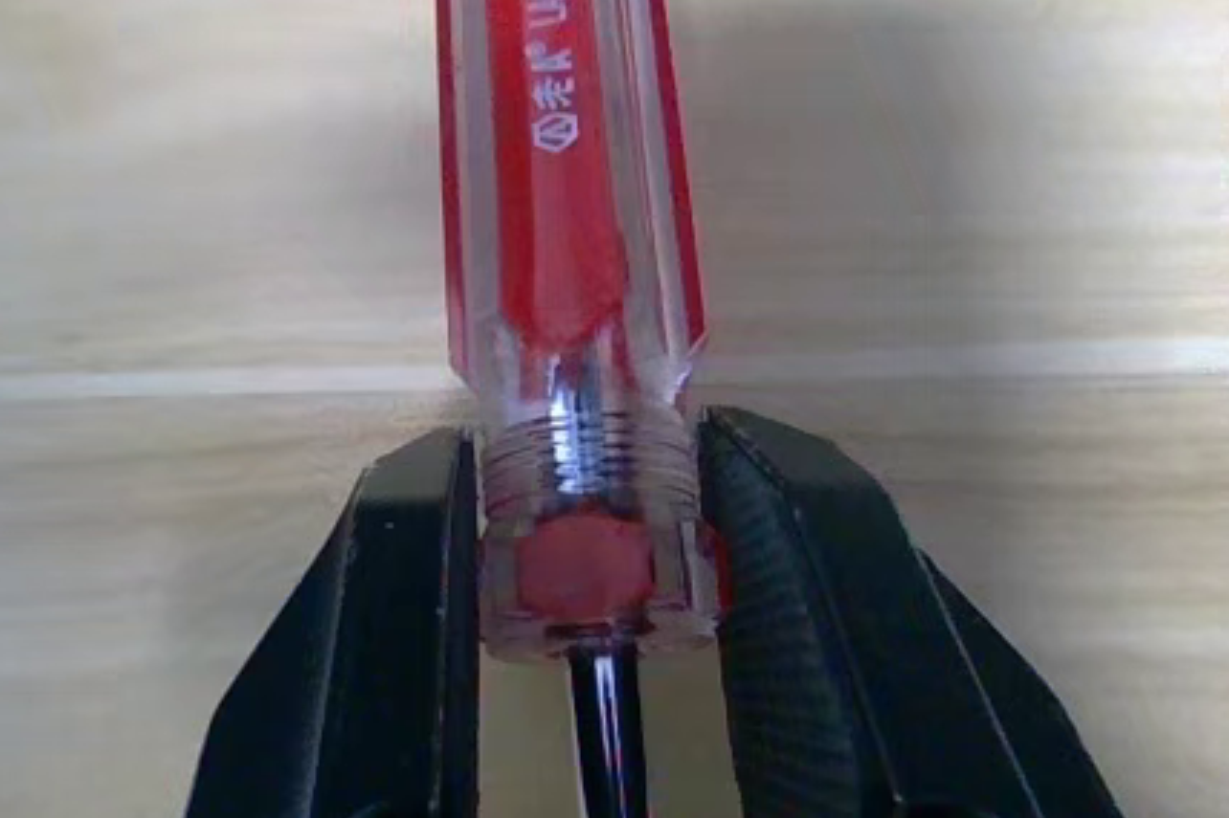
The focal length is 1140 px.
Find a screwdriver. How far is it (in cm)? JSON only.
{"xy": [564, 179], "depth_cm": 9.9}
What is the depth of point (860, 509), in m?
0.078
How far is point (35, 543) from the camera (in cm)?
12.1
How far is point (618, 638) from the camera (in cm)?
8.7
